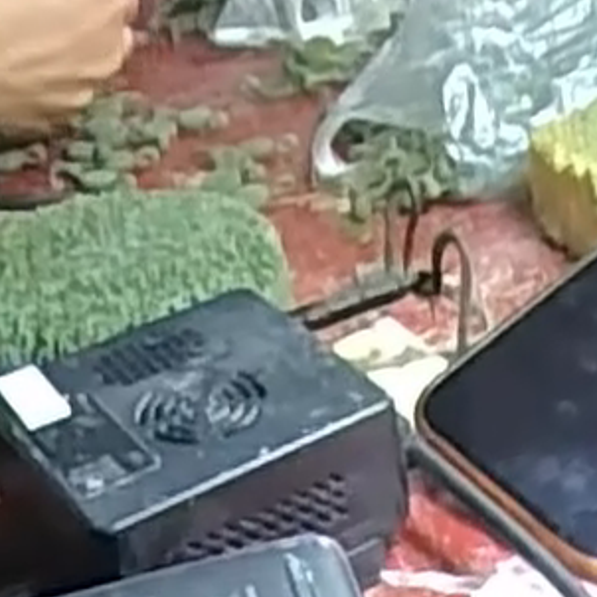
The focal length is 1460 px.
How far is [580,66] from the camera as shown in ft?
1.75

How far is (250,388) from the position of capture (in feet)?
1.13

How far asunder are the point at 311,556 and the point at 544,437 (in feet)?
0.35

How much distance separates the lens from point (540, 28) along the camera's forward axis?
541mm

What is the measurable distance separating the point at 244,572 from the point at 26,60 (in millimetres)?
319

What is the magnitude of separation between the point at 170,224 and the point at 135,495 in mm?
178

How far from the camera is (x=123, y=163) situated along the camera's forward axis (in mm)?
591

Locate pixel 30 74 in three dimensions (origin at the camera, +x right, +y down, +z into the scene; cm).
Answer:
(-9.7, -8.1, 55.3)

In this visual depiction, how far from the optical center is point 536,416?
37.0 centimetres

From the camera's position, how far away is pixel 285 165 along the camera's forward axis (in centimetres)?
57.7

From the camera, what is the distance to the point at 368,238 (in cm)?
51.6

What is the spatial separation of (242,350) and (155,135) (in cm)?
27.0

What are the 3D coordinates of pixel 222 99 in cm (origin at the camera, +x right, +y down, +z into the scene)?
(-3.3, -8.7, 65.5)

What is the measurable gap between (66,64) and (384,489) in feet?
0.92

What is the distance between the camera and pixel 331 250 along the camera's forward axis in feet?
1.72

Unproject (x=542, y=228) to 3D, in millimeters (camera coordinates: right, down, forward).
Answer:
(84, -24, 498)

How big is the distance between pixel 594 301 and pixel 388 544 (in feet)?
0.30

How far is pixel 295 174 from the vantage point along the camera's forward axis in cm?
57.0
